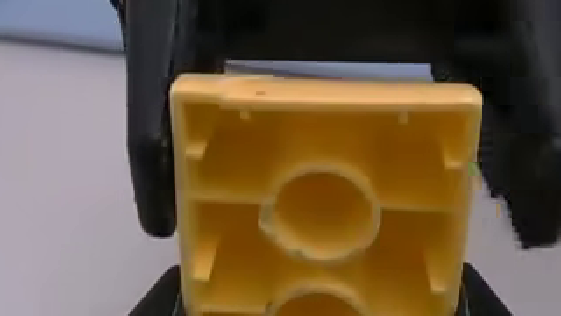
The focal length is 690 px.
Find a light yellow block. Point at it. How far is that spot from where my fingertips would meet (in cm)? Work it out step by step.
Where the fingertips would meet: at (304, 304), depth ~ 9.5 cm
Light yellow block: at (326, 190), depth ~ 7.9 cm
Forward = object depth - fingertip depth = 7.9 - 9.5 = -1.6 cm
Right of the fingertips ~ 0.3 cm
Down from the fingertips ~ -1.9 cm
Distance = sqrt(forward**2 + right**2 + down**2) = sqrt((-1.6)**2 + 0.3**2 + (-1.9)**2) = 2.5 cm
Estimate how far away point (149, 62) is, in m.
0.081
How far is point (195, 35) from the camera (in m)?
0.086
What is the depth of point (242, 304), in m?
0.080
